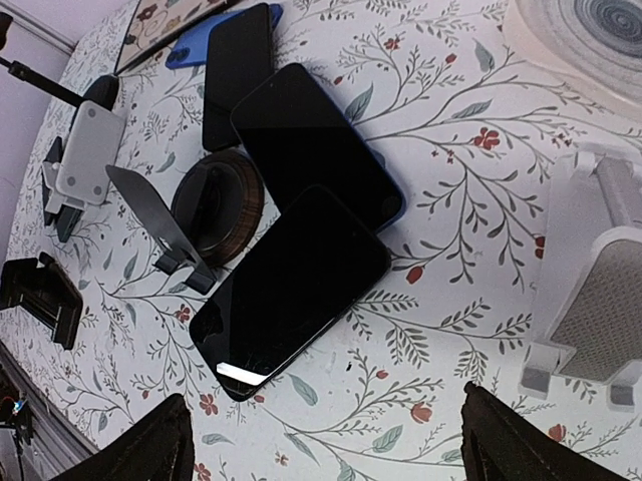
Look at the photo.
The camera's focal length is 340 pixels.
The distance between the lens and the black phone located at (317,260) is 199 mm.
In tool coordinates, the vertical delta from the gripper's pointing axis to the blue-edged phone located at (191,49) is 140 mm up.
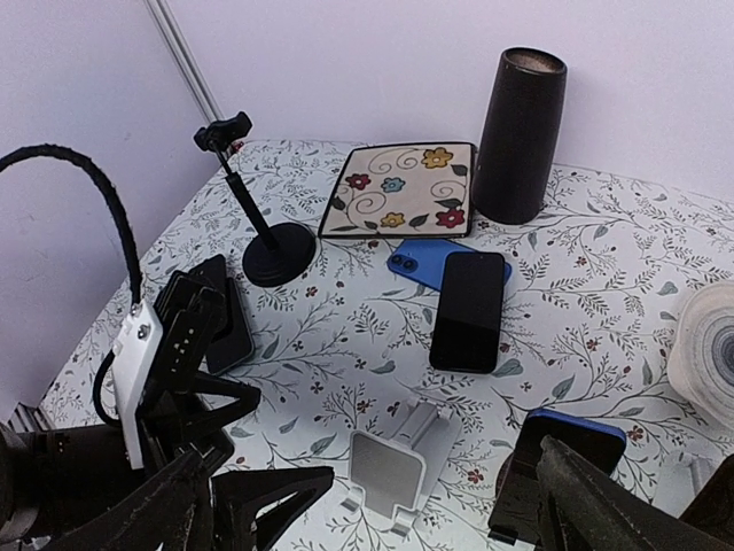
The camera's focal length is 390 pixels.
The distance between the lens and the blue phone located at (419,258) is 484 mm.
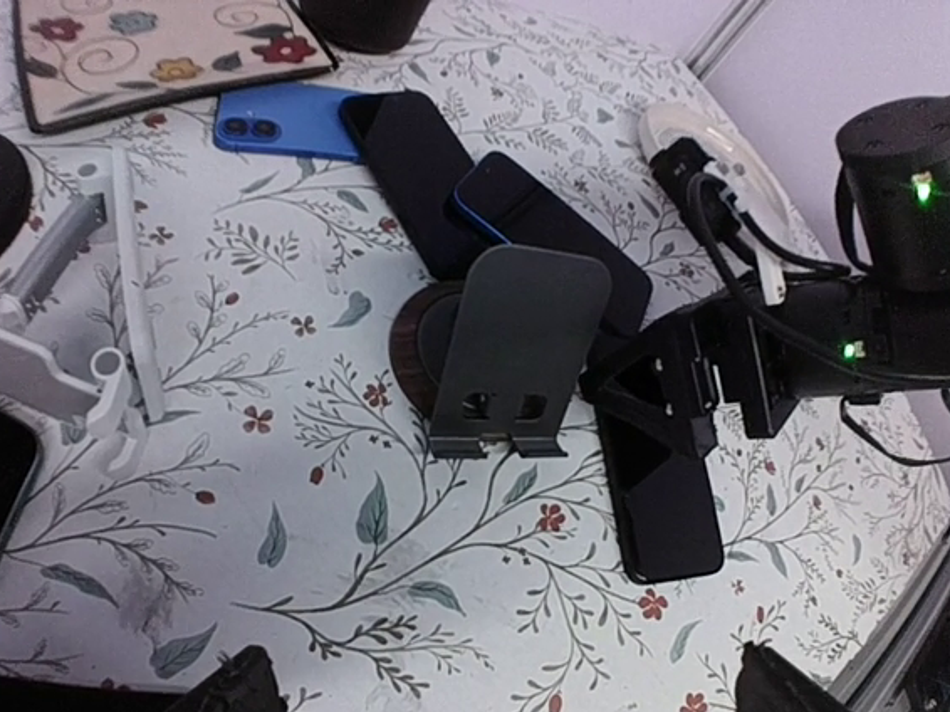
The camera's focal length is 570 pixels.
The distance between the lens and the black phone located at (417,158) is 330 mm.
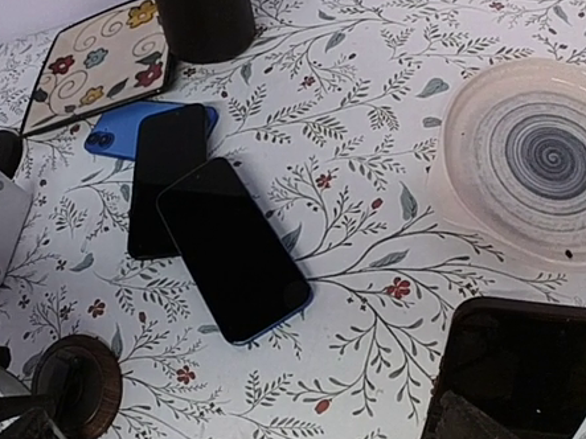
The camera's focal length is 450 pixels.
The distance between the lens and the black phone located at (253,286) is 318 mm.
